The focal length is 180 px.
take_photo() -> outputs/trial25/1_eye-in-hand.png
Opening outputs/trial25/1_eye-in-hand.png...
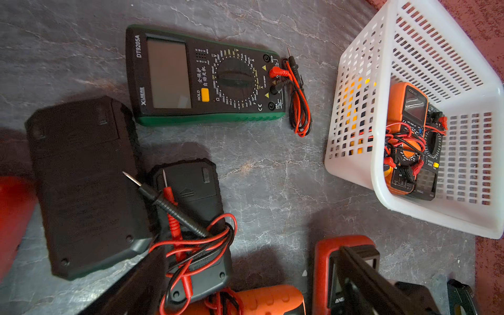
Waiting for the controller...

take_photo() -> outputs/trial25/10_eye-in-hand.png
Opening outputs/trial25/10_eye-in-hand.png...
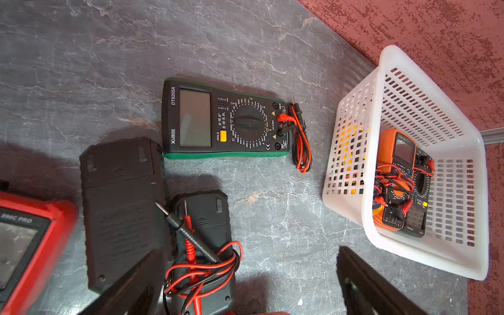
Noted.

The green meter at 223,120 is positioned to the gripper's left.
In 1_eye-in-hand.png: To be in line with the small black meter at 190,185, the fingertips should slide 6 centimeters to the left.
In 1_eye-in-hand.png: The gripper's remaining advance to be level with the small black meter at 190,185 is 8 centimeters.
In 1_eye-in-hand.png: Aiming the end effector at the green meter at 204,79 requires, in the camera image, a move up.
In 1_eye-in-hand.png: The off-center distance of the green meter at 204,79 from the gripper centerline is 5 centimeters to the left.
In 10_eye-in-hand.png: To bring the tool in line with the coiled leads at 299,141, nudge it right.
